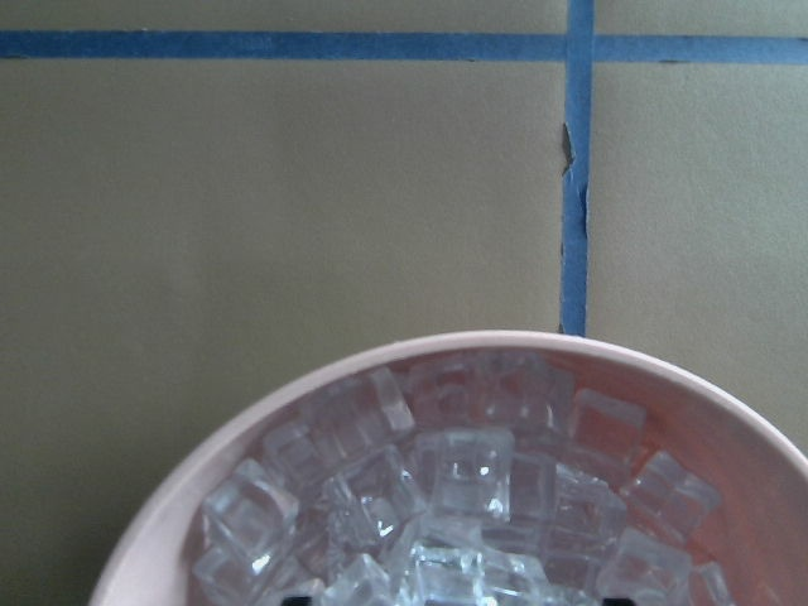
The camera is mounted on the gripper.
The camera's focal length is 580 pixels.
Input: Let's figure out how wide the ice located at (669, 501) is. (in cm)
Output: About 2.3 cm across.
